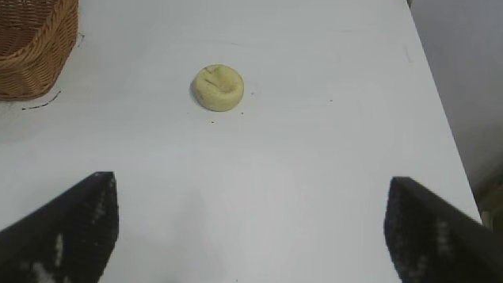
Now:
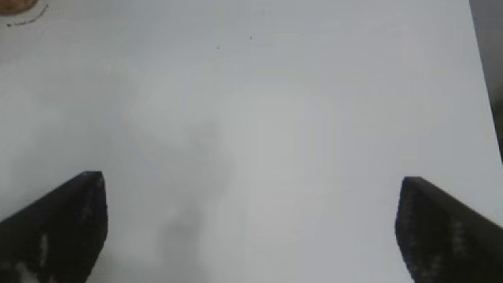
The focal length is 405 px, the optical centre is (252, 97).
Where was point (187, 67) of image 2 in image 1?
[184, 142]
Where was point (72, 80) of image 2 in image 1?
[78, 156]
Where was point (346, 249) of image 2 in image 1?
out of view
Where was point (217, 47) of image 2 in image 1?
[212, 124]
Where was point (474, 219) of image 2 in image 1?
on the gripper
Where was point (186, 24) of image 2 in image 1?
[184, 105]
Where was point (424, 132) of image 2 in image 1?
hidden
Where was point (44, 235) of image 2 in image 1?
on the gripper
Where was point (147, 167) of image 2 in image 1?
[144, 235]
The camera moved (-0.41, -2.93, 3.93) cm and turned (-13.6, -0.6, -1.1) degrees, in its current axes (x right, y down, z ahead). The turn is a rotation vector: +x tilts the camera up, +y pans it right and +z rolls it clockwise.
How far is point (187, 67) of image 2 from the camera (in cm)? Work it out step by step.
Same point in image 1: (184, 142)
Lens distortion: small
Without the rotation = (184, 142) rotated by (13.6, 0.6, 1.1) degrees = (188, 44)
Shift in y = 44 − 67 = -23 px
Pixels from centre = 44 − 97 = -53 px
Depth = (focal length × move down − pixels from centre × move ahead) / shift = (405 × (-2.93) − (-53) × 3.93) / (-23) = (-1186.65 − (-208.29)) / (-23) = -978.36 / (-23) = 42.5 cm
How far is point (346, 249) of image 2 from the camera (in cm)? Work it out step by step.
Same point in image 1: out of view, so can't triangulate
Depth by eye ≈ 33.5 cm
